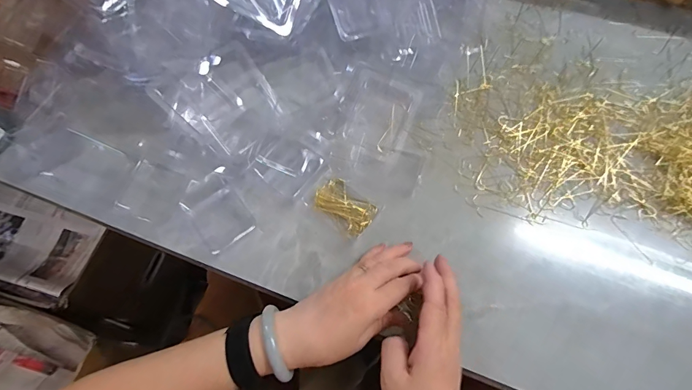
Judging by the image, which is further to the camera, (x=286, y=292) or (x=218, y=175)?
(x=218, y=175)

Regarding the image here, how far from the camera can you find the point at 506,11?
0.538 m

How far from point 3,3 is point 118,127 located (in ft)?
0.652

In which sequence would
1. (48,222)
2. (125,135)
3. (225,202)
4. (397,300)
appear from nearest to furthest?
(397,300)
(225,202)
(125,135)
(48,222)

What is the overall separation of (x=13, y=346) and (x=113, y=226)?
0.689 meters

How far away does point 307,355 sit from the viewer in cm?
31.9

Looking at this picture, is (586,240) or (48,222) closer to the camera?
(586,240)

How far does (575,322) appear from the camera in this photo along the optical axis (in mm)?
376

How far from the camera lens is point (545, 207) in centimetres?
41.7

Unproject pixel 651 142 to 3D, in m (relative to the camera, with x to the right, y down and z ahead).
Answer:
(0.361, -0.062, 0.444)

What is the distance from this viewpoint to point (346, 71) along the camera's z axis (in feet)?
1.580

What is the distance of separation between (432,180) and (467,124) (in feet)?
0.298

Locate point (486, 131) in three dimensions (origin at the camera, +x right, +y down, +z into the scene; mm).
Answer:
(170, -76, 456)

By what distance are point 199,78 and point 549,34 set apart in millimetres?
471

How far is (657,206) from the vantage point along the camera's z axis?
0.413 m

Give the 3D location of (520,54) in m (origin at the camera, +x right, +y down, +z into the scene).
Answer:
(0.235, -0.188, 0.509)

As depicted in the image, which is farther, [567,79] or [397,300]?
[567,79]

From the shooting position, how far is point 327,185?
0.426 metres

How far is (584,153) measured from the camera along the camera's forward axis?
440 millimetres

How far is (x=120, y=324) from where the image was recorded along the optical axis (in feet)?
3.039

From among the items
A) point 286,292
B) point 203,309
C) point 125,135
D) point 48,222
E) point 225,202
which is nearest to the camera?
point 286,292

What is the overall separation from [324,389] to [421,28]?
3.154 feet

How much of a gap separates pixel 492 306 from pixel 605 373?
0.120 meters
